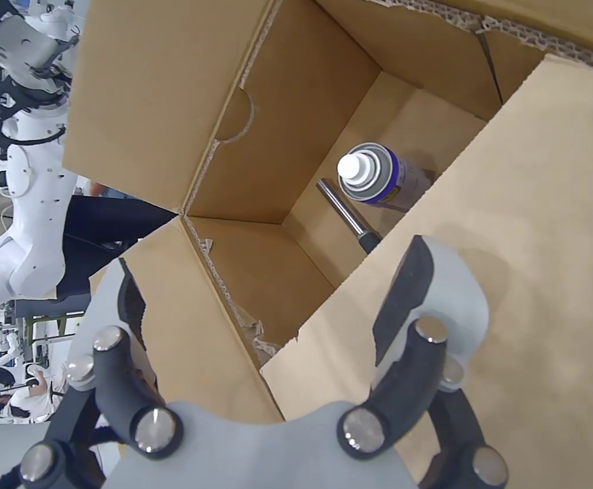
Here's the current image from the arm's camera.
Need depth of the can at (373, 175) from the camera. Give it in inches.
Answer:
around 7.5 in
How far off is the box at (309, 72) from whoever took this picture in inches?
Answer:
around 10.1 in
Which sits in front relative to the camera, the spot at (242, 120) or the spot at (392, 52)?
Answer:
the spot at (392, 52)
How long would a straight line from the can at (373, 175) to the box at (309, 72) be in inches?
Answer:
around 5.6 in
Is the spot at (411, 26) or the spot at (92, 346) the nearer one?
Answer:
the spot at (92, 346)
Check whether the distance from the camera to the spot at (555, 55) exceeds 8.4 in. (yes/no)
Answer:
no
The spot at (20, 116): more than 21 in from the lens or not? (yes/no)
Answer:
no
